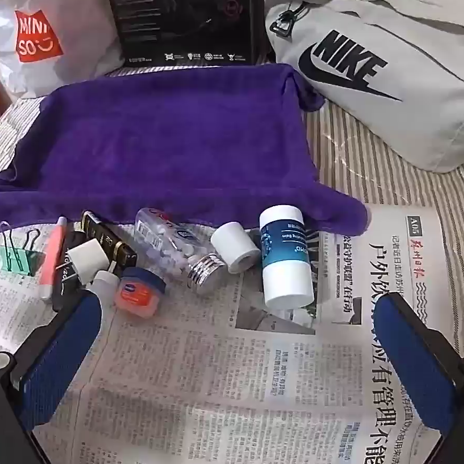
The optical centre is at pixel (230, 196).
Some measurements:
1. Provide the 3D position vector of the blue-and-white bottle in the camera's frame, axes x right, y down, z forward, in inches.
[1.2, 1.6, 8.7]
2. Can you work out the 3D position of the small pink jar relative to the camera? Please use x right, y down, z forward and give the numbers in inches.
[-2.9, 2.7, 8.9]
